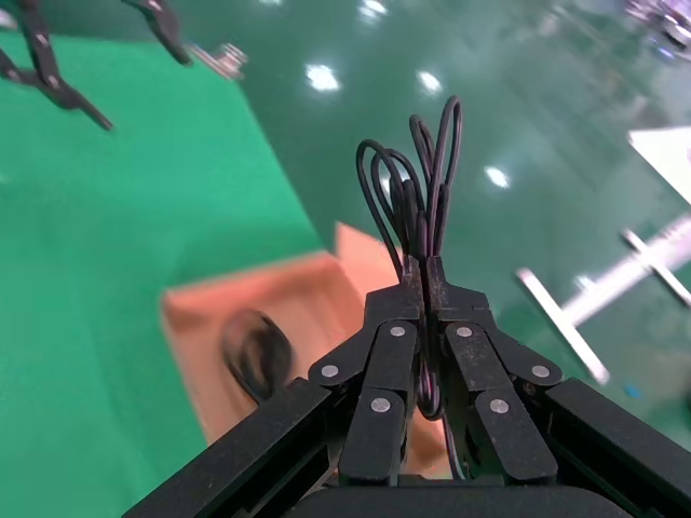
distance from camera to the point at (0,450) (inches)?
13.7 inches

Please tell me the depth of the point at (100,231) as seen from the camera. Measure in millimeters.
480 millimeters

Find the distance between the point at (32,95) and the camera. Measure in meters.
0.552 meters

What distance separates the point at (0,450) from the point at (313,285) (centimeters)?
28.3 centimeters

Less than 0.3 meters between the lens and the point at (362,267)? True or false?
False

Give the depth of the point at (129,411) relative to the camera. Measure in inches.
15.4 inches

